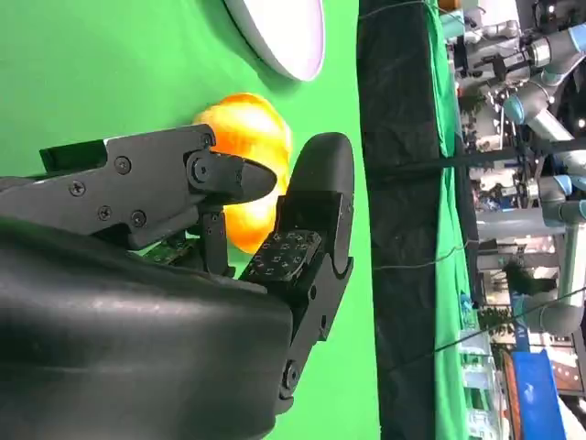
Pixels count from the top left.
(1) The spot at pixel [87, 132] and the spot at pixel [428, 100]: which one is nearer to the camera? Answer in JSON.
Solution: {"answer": "spot at pixel [87, 132]"}
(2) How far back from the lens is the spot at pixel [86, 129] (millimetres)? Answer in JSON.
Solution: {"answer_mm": 148}
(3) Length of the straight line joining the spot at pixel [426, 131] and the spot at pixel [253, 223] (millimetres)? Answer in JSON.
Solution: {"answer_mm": 878}
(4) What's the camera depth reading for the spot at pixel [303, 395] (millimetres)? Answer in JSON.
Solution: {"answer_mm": 292}
